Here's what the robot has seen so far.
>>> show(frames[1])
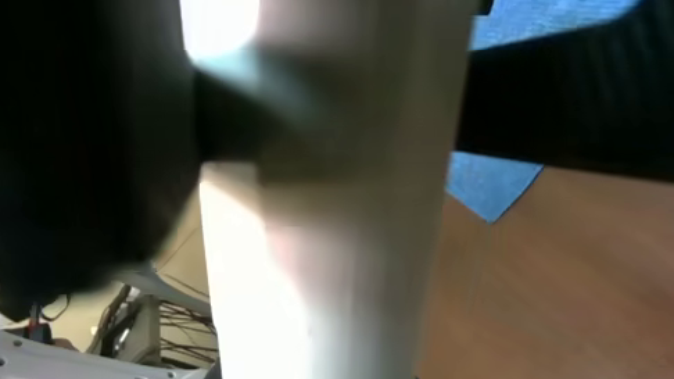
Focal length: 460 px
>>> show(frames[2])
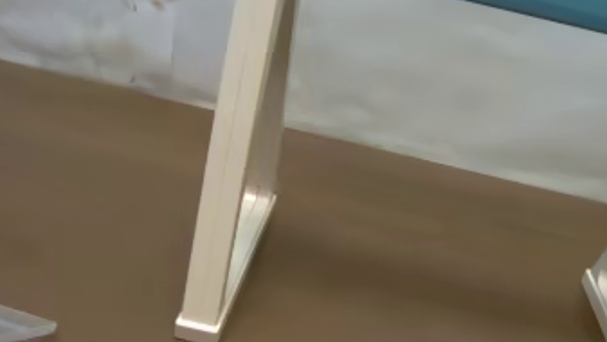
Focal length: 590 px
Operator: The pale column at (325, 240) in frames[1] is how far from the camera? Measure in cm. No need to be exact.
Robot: It's 5 centimeters away.
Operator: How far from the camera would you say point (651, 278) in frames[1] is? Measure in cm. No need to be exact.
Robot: Looks like 33 centimeters.
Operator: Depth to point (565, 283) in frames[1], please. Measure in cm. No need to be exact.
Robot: Looks like 37 centimeters.
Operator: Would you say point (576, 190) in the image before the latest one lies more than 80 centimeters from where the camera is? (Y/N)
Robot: N
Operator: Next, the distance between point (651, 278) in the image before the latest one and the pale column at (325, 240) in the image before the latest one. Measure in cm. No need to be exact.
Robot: About 36 centimeters.
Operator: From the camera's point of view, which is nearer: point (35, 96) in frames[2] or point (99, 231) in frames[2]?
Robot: Point (99, 231) in frames[2] sits closer.
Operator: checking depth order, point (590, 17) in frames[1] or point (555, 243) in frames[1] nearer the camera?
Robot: Point (555, 243) in frames[1] is the nearer one.
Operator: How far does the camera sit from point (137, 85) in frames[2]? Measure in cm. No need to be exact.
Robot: Maybe 65 centimeters.
